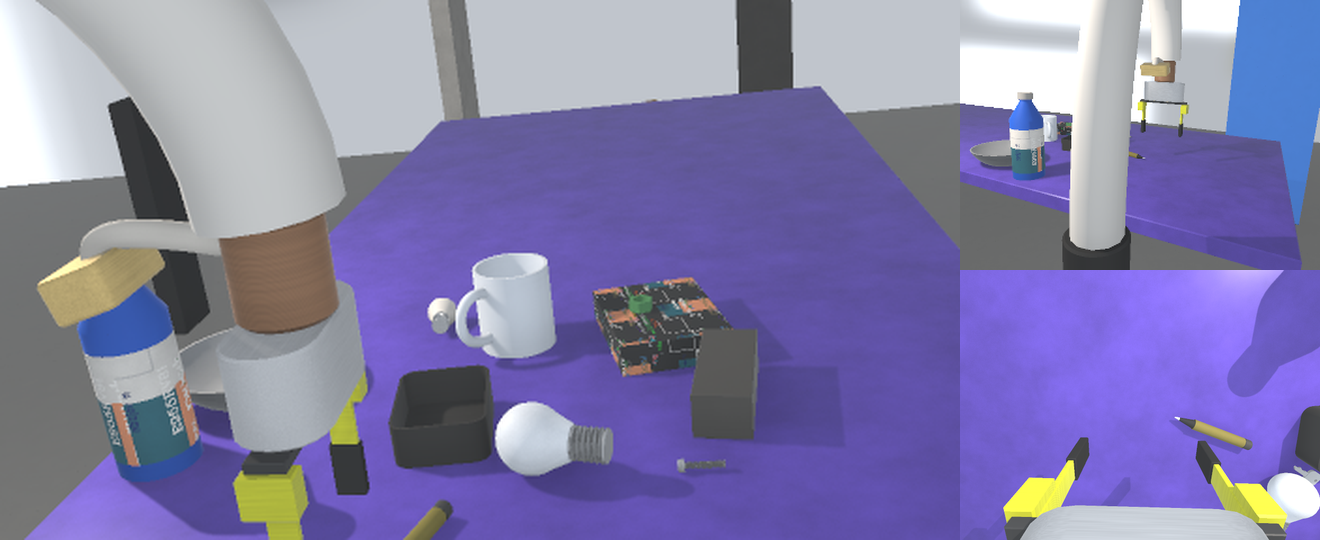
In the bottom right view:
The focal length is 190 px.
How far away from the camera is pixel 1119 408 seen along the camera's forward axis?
0.234 meters

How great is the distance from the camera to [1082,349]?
0.709 feet

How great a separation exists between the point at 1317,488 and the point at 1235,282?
29.7 cm

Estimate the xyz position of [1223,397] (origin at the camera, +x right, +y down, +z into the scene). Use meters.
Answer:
(0.102, -0.009, 0.230)

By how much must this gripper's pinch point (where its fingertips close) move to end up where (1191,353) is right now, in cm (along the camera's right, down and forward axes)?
(5.7, -9.7, 5.3)

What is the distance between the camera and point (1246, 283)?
198 millimetres

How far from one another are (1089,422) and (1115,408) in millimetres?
39

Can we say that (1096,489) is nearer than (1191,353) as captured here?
No

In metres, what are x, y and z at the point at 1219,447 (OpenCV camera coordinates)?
(0.105, 0.056, 0.248)

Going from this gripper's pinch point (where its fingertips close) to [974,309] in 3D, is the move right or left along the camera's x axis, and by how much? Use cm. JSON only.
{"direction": "left", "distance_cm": 18.4}

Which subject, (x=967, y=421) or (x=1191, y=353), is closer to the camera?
(x=1191, y=353)

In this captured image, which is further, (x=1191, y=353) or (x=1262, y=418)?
(x=1262, y=418)

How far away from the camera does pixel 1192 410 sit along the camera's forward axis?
0.771 feet

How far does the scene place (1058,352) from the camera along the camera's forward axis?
21.7cm

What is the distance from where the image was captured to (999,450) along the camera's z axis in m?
0.250

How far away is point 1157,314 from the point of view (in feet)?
0.677

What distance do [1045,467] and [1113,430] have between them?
0.364 ft

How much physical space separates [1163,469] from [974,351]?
272 millimetres

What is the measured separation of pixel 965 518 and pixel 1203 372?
1.314 ft

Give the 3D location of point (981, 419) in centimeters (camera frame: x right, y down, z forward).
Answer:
(-20.2, 1.8, 23.9)

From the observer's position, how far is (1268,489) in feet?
0.803

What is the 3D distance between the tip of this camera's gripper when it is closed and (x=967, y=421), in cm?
23.7

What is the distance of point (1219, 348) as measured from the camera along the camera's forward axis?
215mm

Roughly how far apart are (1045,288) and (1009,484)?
0.259 metres

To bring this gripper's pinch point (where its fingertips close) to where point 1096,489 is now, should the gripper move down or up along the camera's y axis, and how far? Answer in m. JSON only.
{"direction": "down", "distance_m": 0.083}
